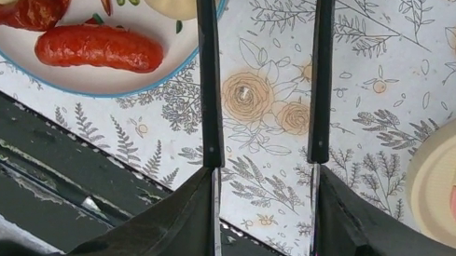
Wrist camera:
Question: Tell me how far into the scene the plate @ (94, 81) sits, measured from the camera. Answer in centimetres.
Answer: 29.6

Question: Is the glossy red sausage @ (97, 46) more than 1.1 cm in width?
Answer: yes

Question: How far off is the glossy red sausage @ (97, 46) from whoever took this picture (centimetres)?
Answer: 26.8

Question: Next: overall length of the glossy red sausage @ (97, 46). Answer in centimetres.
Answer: 8.7

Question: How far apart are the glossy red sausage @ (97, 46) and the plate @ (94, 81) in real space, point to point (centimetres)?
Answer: 3.8

